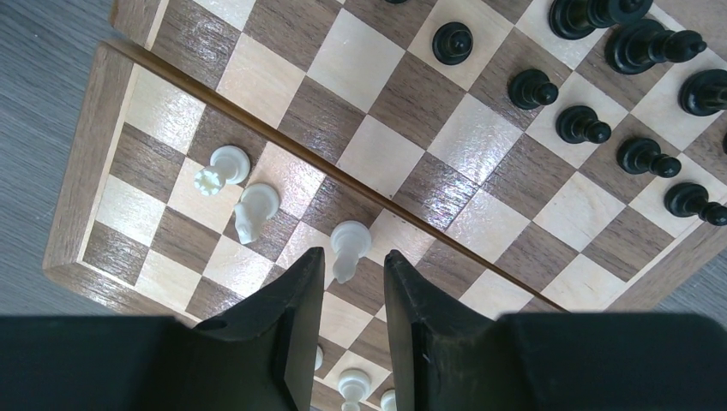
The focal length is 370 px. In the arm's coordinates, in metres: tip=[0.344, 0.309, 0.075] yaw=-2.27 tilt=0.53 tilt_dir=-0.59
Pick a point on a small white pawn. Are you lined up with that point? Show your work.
Small white pawn: at (351, 235)
Going straight down, the gripper lands at: (356, 228)
Offset right in the picture ≈ -0.002 m
Offset up in the picture ≈ -0.003 m
Picture right, in the arm's axes = (cos(yaw), sin(yaw)) = (cos(-2.27), sin(-2.27)) = (-0.644, -0.765)
Picture up, in the arm's axes = (-sin(yaw), cos(yaw)) = (0.765, -0.644)
Move = offset right × picture right + offset up × picture up = -0.002 × (-0.644, -0.765) + (-0.003) × (0.765, -0.644) = (-0.001, 0.003) m
Target = tip + move = (0.344, 0.309) + (-0.001, 0.003) = (0.343, 0.312) m
Length of the move = √((-0.001)² + 0.003²) = 0.003 m
Lined up (within 0.02 m)? 0.003 < 0.02, so yes
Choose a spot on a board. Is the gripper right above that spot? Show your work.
Board: at (324, 64)
Going straight down, the gripper lands at: (356, 228)
Offset right in the picture ≈ -0.014 m
Offset up in the picture ≈ 0.072 m
Picture right, in the arm's axes = (cos(yaw), sin(yaw)) = (cos(-2.27), sin(-2.27)) = (-0.644, -0.765)
Picture up, in the arm's axes = (-sin(yaw), cos(yaw)) = (0.765, -0.644)
Move = offset right × picture right + offset up × picture up = -0.014 × (-0.644, -0.765) + 0.072 × (0.765, -0.644) = (0.064, -0.036) m
Target = tip + move = (0.344, 0.309) + (0.064, -0.036) = (0.408, 0.273) m
Length of the move = √(0.064² + (-0.036)²) = 0.073 m
Lined up (within 0.02 m)? 0.073 ≥ 0.02, so no
